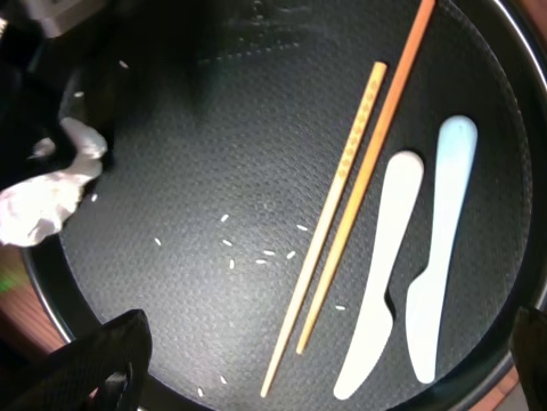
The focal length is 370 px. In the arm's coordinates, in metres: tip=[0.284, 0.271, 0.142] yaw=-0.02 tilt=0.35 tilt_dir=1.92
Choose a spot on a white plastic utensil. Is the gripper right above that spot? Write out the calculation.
White plastic utensil: pixel (458, 133)
Spot straight below the gripper: (360, 234)
Gap right in the image: about 0.058 m
Gap up in the image: about 0.065 m
Image right, in the arm's axes = (cos(yaw), sin(yaw)) = (cos(-0.02), sin(-0.02)) = (1.000, -0.020)
Image up, in the arm's axes = (-sin(yaw), cos(yaw)) = (0.020, 1.000)
Move = gap right * image right + gap up * image up = 0.058 * (1.000, -0.020) + 0.065 * (0.020, 1.000) = (0.059, 0.064) m
New position = tip + move = (0.284, 0.271) + (0.059, 0.064) = (0.343, 0.335) m
Length of the move = sqrt(0.059^2 + 0.064^2) = 0.087 m
Lined up (within 0.02 m)? 0.087 >= 0.02, so no
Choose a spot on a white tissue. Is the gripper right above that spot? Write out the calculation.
White tissue: pixel (30, 209)
Spot straight below the gripper: (360, 234)
Gap right in the image: about -0.214 m
Gap up in the image: about 0.016 m
Image right, in the arm's axes = (cos(yaw), sin(yaw)) = (cos(-0.02), sin(-0.02)) = (1.000, -0.020)
Image up, in the arm's axes = (-sin(yaw), cos(yaw)) = (0.020, 1.000)
Move = gap right * image right + gap up * image up = -0.214 * (1.000, -0.020) + 0.016 * (0.020, 1.000) = (-0.214, 0.020) m
New position = tip + move = (0.284, 0.271) + (-0.214, 0.020) = (0.070, 0.291) m
Length of the move = sqrt((-0.214)^2 + 0.020^2) = 0.215 m
Lined up (within 0.02 m)? 0.215 >= 0.02, so no
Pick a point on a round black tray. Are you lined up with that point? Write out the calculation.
Round black tray: pixel (220, 109)
Spot straight below the gripper: (360, 234)
Gap right in the image: about -0.093 m
Gap up in the image: about 0.081 m
Image right, in the arm's axes = (cos(yaw), sin(yaw)) = (cos(-0.02), sin(-0.02)) = (1.000, -0.020)
Image up, in the arm's axes = (-sin(yaw), cos(yaw)) = (0.020, 1.000)
Move = gap right * image right + gap up * image up = -0.093 * (1.000, -0.020) + 0.081 * (0.020, 1.000) = (-0.091, 0.083) m
New position = tip + move = (0.284, 0.271) + (-0.091, 0.083) = (0.193, 0.354) m
Length of the move = sqrt((-0.091)^2 + 0.083^2) = 0.123 m
Lined up (within 0.02 m)? 0.123 >= 0.02, so no
